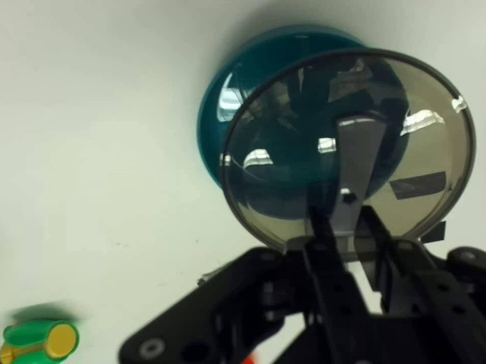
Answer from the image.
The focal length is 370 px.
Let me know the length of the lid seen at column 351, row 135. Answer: 0.107 m
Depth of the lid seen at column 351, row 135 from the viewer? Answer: 0.144 m
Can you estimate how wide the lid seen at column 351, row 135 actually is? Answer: 0.074 m
